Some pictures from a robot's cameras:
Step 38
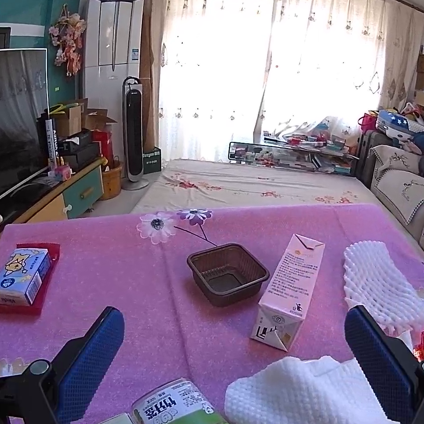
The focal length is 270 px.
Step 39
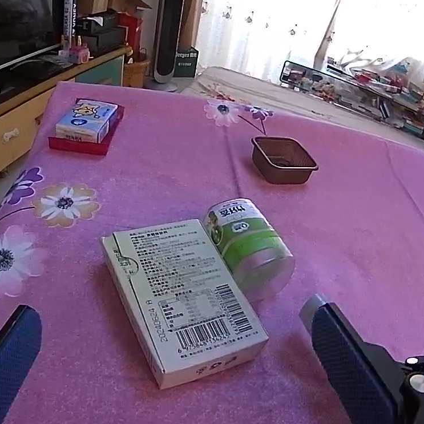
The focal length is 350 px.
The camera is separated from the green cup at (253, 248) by 24.4 cm.
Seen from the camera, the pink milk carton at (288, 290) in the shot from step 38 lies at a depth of 22.1 cm.
